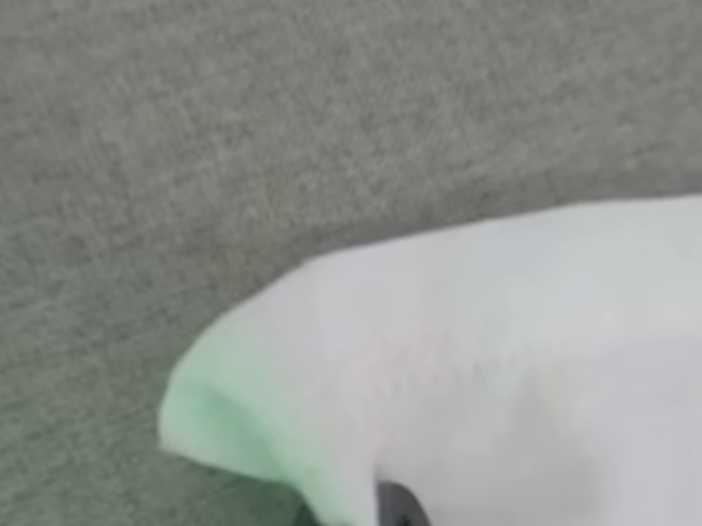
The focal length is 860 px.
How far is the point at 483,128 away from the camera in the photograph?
0.144 m

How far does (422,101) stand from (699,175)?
0.051 metres

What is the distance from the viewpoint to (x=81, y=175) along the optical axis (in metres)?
0.129

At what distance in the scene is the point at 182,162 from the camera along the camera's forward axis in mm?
132

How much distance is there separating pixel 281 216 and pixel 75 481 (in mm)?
49

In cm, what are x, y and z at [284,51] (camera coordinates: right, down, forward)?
(-1.0, -3.3, 14.1)

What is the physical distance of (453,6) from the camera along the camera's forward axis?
149 mm

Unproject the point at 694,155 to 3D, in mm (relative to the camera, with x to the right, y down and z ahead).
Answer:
(60, -19, 152)

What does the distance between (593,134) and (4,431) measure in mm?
104

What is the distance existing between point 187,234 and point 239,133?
18 millimetres

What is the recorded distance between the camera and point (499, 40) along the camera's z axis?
0.149 meters

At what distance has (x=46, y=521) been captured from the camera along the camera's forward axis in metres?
0.115

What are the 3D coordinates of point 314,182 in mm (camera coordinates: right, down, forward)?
(-6, -12, 136)

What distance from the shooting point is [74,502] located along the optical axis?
0.117 metres

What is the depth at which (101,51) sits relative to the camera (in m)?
0.134

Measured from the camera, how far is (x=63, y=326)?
122 millimetres
